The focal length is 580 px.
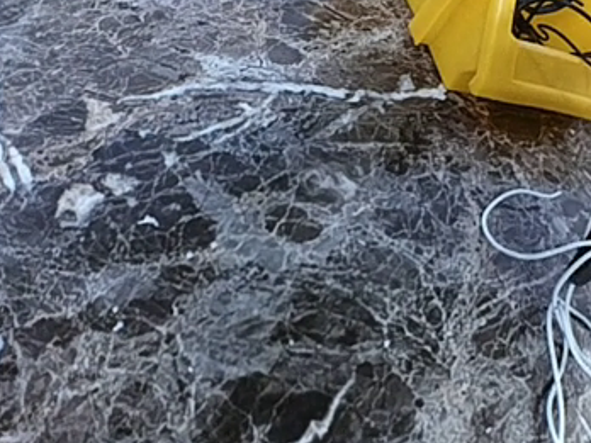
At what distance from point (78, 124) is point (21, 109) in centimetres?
2.1

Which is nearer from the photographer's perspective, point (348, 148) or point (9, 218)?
point (9, 218)

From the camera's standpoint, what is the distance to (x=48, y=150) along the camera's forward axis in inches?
6.88

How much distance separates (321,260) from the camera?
19.0 centimetres

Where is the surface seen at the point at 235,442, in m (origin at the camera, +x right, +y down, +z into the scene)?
(-0.017, 0.059, 0.148)

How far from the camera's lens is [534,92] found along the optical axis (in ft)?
0.78

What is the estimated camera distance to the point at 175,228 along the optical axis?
0.18 m

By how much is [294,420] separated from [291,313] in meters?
0.03

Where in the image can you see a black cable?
[557,4]

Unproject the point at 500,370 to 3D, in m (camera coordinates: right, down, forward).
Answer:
(0.072, 0.052, 0.191)

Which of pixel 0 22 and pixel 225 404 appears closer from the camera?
pixel 225 404

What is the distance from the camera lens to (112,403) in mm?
142

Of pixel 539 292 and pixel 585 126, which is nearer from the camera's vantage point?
pixel 539 292

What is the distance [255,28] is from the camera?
0.24 m

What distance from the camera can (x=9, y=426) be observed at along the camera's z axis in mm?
129

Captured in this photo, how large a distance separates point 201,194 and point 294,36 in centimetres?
9.8

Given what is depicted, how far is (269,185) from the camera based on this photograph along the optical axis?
19.8 cm

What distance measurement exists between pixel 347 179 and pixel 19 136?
0.379 ft
